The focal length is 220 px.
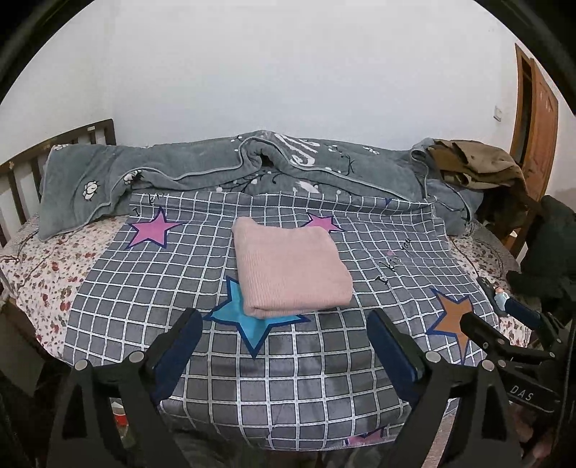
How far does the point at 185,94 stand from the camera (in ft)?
2.564

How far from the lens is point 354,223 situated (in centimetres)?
63.6

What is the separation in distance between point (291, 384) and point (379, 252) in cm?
39.7

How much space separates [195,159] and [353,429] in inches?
31.77

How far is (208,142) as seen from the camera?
0.718m

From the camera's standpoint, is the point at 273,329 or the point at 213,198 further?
the point at 213,198

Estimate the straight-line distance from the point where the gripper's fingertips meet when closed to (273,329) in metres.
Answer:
0.229

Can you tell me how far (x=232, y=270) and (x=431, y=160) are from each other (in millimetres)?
766

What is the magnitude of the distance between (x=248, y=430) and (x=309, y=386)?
113 millimetres

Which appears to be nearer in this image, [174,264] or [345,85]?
[174,264]

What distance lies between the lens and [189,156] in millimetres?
653

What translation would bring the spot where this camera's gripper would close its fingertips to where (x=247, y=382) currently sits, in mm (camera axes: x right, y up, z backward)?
(-53, -156, -146)

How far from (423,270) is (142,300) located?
0.637 metres

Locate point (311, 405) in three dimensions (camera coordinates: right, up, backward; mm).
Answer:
(39, -227, -266)

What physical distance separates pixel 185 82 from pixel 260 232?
899 millimetres

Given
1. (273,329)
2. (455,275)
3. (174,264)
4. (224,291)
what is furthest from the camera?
(455,275)

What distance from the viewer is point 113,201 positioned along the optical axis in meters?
0.541

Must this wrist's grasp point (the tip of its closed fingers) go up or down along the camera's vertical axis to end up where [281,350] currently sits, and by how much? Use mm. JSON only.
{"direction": "down", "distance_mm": 118}

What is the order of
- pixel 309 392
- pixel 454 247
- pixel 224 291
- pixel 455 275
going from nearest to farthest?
pixel 309 392, pixel 224 291, pixel 455 275, pixel 454 247

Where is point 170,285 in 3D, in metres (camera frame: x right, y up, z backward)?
(-0.220, -0.067, -0.383)

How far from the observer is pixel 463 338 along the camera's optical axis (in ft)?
1.036

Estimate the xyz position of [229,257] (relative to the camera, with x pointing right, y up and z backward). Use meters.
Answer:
(-0.122, -0.015, -0.481)

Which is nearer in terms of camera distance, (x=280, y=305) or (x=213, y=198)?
(x=280, y=305)

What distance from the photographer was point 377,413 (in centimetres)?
25.5

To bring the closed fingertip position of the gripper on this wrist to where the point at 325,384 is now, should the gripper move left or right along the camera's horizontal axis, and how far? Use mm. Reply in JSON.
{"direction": "right", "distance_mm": 63}

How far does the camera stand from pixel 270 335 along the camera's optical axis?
12.95 inches

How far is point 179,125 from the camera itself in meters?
0.872
